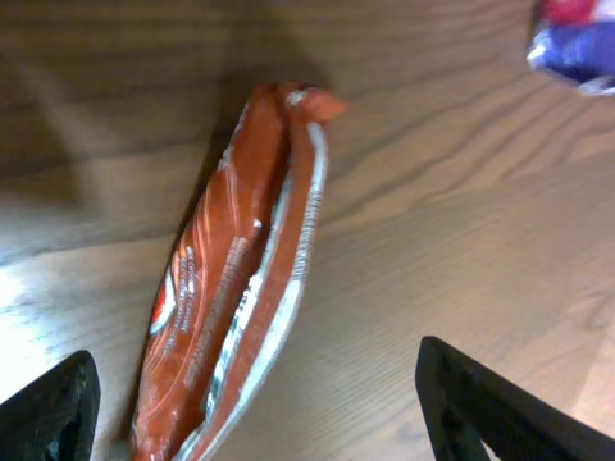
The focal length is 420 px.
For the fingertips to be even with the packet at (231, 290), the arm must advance 3.9 cm.
